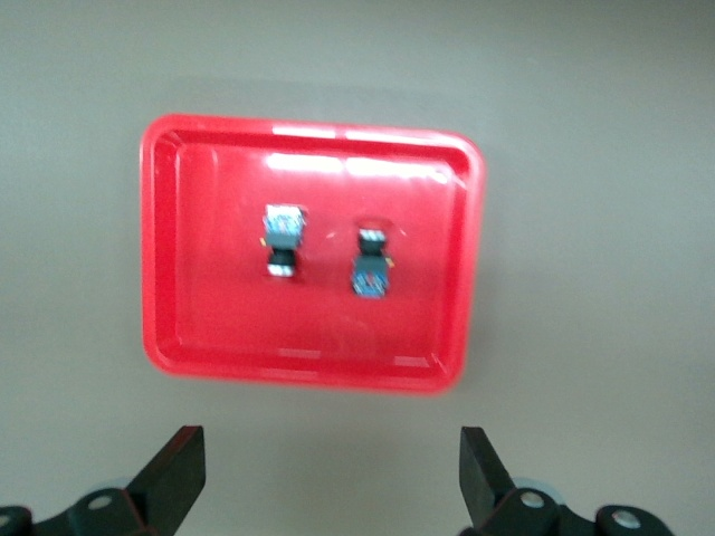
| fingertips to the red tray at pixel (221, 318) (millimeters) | 334 |
